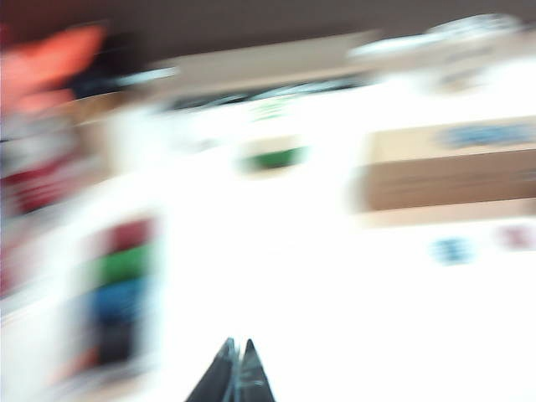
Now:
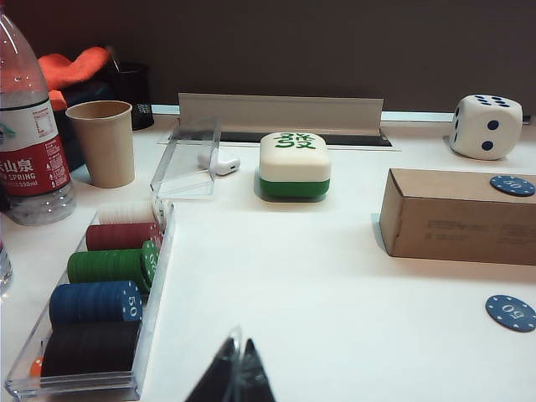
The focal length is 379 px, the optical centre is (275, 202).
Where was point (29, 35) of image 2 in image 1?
out of view
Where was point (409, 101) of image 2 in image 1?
[387, 29]
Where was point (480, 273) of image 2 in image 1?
[450, 215]
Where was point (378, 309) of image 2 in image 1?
[362, 263]
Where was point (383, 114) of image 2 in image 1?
[363, 47]
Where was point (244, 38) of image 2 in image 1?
out of view
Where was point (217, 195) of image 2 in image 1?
[211, 168]
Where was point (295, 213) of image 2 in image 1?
[284, 177]
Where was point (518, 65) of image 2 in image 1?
out of view
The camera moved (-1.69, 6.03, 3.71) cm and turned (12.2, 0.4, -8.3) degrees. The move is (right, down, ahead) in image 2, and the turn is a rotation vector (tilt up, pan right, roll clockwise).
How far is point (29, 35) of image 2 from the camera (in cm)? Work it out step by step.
In image 1: out of view, so can't triangulate
Estimated depth ≈ 69.2 cm
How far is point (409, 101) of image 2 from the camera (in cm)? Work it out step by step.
In image 1: (387, 29)
Lens distortion: small
Without the rotation = (387, 29) rotated by (-12.2, -0.4, 8.3) degrees = (394, 135)
Shift in y = 135 - 101 = 34 px
Pixels from centre = 135 - 202 = -67 px
Depth = (focal length · move down - pixels from centre · move ahead) / shift = (379 · 6.03 - (-67) · 3.71) / 34 = (2285.37 - (-248.57)) / 34 = 2533.94 / 34 = 74.5 cm
